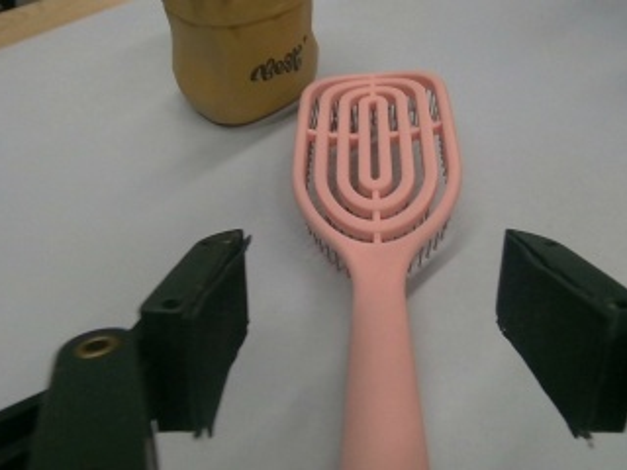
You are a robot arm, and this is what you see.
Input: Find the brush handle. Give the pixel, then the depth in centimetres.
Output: <383, 373>, 14.0 centimeters
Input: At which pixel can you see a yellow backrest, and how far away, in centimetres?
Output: Not in view.
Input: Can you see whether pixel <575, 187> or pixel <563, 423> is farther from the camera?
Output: pixel <575, 187>
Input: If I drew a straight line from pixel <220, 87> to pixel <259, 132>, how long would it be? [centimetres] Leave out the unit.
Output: 3.4
